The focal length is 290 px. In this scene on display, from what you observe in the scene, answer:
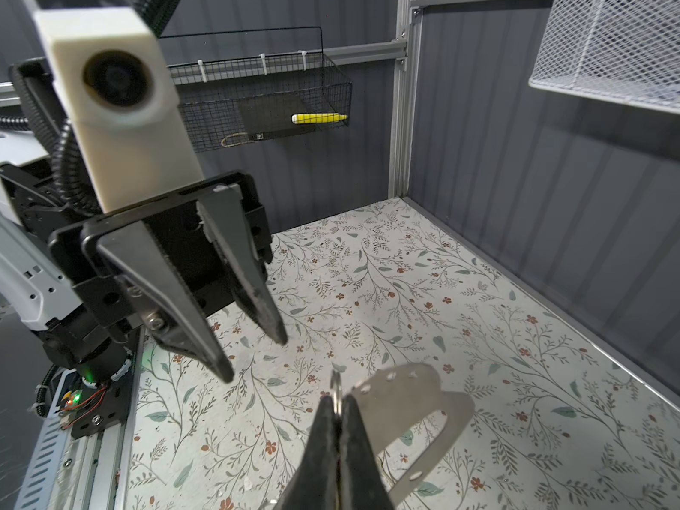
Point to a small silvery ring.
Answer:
(336, 387)

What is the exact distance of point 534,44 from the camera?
1.551ft

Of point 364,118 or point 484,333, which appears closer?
point 484,333

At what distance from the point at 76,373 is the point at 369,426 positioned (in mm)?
619

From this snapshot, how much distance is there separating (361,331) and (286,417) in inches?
7.21

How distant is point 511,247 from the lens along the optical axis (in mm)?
635

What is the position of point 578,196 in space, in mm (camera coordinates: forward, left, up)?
(482, -400, 92)

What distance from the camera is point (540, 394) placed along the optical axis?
1.408 feet

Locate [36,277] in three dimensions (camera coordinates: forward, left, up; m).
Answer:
(0.363, 0.383, -0.026)

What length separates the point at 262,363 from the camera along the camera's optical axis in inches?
19.61

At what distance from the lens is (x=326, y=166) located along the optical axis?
0.816m

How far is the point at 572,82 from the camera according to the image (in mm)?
336

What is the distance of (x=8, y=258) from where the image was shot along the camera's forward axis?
1.126 feet

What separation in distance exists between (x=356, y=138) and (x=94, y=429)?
2.554 feet

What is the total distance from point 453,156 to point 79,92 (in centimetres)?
74.1

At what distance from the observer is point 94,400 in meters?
0.455

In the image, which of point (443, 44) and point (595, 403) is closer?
point (595, 403)

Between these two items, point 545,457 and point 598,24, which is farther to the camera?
point 545,457
